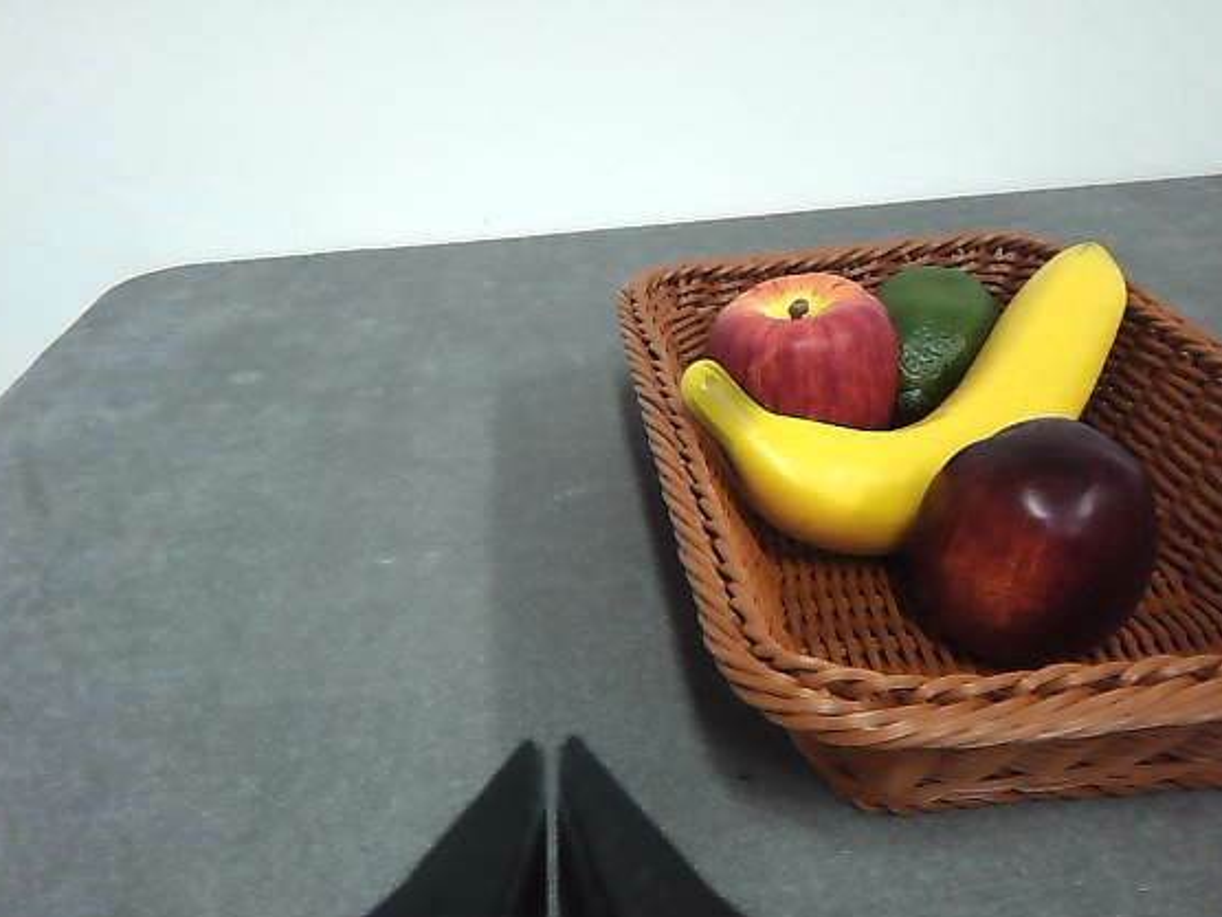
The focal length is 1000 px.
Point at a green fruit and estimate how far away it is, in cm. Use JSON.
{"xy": [943, 313], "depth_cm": 38.5}
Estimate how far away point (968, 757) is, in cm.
23.1
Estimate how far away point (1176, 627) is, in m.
0.30
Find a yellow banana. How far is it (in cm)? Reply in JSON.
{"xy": [840, 489], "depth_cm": 30.4}
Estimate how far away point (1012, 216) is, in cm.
67.0
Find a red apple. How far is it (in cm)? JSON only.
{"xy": [807, 341], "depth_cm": 33.8}
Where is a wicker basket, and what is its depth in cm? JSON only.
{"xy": [911, 726], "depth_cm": 20.5}
